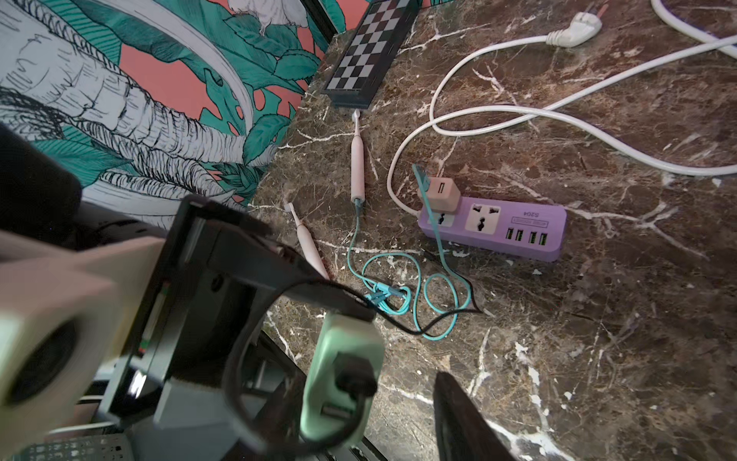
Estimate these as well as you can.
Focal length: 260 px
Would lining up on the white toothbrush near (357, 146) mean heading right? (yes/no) no
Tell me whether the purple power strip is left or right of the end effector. I'm going with right.
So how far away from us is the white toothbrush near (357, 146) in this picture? It's roughly 48.9cm from the lens.
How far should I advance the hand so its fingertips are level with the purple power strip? Around 20.0cm to go.
